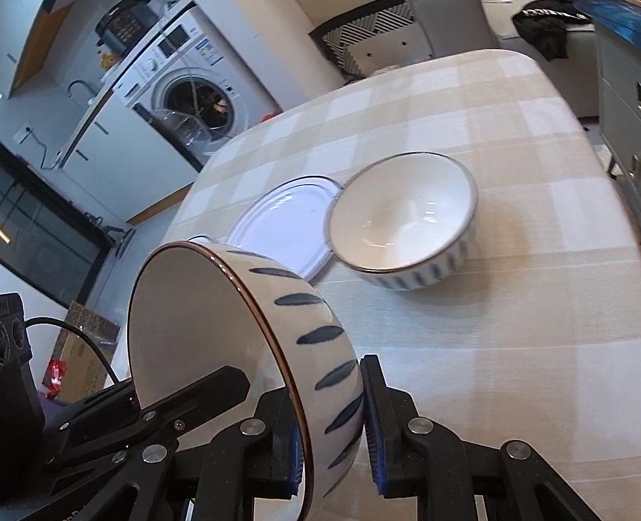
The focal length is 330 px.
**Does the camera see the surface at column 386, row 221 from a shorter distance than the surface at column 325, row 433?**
no

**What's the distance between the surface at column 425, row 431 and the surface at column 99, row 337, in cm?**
183.7

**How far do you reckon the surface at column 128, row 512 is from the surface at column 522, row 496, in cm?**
8.8

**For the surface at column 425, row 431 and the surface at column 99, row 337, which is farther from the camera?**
surface at column 99, row 337

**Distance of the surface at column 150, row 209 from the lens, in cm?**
213.2

